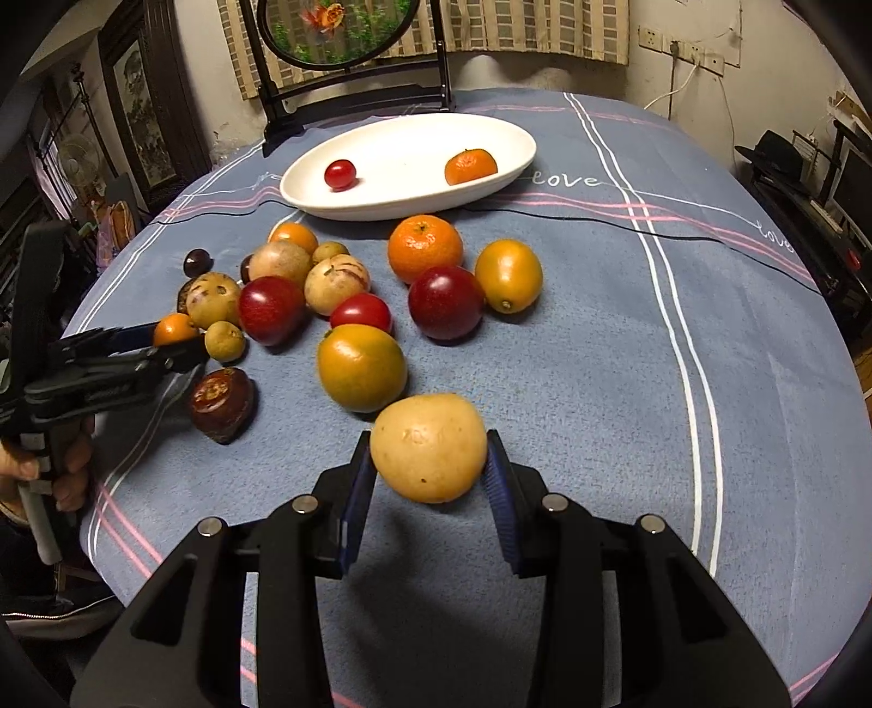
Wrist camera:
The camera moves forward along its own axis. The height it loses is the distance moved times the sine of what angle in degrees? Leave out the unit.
52
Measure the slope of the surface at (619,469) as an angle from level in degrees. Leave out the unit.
0
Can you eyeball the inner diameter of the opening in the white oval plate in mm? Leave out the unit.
243
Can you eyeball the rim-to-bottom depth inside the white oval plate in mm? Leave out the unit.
28
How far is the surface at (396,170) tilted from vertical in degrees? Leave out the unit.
88
